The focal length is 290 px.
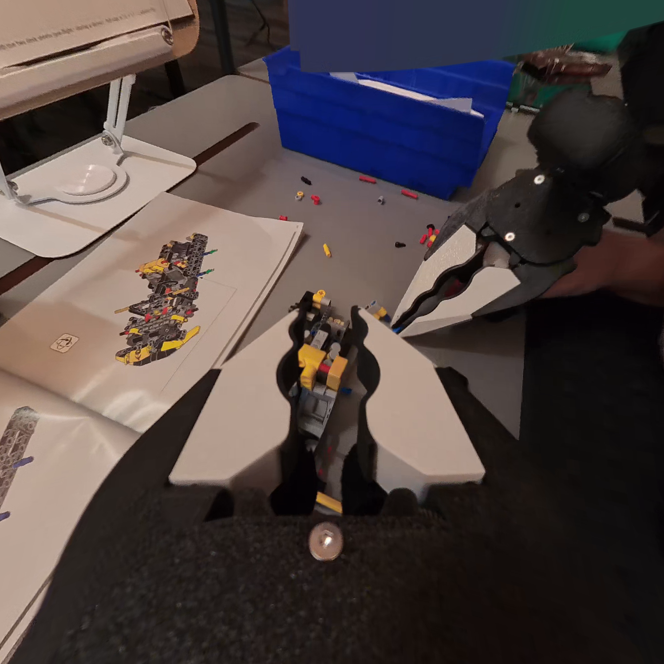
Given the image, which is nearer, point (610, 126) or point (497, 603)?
point (497, 603)

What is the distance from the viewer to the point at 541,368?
9.79 inches

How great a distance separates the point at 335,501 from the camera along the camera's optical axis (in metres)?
0.189

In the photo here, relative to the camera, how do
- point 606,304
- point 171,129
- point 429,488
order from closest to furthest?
point 429,488, point 606,304, point 171,129

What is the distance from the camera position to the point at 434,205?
39.5 centimetres

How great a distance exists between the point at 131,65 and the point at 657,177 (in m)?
1.105

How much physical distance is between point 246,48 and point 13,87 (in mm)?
3487

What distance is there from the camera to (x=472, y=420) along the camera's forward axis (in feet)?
0.250

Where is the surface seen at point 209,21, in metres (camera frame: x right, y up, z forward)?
(-1.239, 3.135, 3.017)

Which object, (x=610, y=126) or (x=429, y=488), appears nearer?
(x=429, y=488)

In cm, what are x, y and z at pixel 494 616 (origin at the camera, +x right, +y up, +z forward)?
(2.3, -4.1, 4.1)

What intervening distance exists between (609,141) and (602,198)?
80 mm

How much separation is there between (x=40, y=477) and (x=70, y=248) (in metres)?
0.235

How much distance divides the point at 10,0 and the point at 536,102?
84.5cm

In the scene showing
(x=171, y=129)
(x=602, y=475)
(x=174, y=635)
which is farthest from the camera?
(x=171, y=129)

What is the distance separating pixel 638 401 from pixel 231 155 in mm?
535

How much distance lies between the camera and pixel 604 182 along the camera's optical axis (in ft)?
0.514

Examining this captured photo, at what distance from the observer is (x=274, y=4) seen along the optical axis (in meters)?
3.511

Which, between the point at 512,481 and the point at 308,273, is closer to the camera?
the point at 512,481

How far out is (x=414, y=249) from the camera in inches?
13.58

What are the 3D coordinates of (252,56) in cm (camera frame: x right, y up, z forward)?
(-70.0, 241.7, 261.5)

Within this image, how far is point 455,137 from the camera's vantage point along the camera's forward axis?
1.099 feet

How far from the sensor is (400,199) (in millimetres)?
399
